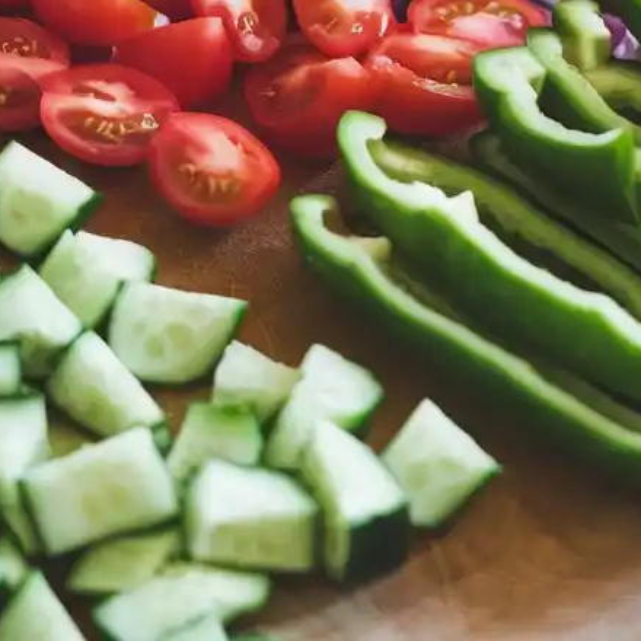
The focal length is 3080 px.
Prompt: Tell me the distance from the camera to the diced cucumber at [356, 506].
Response: approximately 530 mm

Prompt: Camera distance of the surface at [357, 295]?
Response: approximately 572 mm

Prompt: Range to the sliced green pepper at [547, 391]?
Response: approximately 552 mm

Prompt: Compute the depth of the surface at [332, 316] in camera coordinates.
Response: approximately 585 mm

